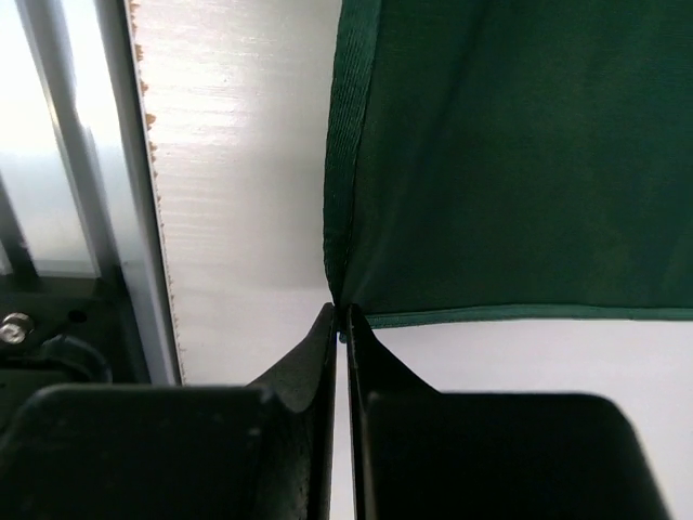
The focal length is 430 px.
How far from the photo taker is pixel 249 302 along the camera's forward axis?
17.0 cm

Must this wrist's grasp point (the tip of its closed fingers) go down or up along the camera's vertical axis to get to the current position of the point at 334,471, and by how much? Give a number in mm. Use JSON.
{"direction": "down", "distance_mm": 27}

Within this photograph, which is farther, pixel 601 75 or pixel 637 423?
pixel 637 423

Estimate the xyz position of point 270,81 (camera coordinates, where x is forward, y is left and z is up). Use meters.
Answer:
(0.121, 0.022, 0.051)

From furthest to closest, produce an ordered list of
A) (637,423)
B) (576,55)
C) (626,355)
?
(637,423) → (626,355) → (576,55)

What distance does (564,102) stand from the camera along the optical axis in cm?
13.2

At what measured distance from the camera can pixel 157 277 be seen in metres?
0.162

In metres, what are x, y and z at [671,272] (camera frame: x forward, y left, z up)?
(0.171, -0.132, -0.005)

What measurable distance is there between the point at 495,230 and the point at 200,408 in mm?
141

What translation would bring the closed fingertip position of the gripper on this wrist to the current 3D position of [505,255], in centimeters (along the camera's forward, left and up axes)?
(1.3, -6.3, 2.0)

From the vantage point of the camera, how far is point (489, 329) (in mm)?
187

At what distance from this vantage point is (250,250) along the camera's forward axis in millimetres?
155

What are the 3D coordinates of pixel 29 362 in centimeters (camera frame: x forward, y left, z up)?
(16.5, 12.5, -4.0)

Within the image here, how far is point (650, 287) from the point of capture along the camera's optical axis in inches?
6.89

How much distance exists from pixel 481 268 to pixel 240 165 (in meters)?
0.097

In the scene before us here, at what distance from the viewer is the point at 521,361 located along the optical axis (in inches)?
7.89

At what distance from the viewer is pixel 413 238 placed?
0.154 metres

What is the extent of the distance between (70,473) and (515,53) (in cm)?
13.9

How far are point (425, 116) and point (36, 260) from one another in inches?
5.69

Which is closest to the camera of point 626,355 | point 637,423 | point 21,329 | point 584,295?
point 21,329

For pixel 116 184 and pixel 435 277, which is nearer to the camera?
pixel 116 184

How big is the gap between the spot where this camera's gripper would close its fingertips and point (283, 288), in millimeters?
29

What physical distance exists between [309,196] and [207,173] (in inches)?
1.33

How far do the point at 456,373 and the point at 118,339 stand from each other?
14.8cm

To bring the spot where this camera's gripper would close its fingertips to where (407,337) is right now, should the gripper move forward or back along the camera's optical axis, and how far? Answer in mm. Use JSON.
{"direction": "forward", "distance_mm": 37}

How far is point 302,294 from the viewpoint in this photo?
0.169m

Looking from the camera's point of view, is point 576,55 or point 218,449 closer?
point 218,449
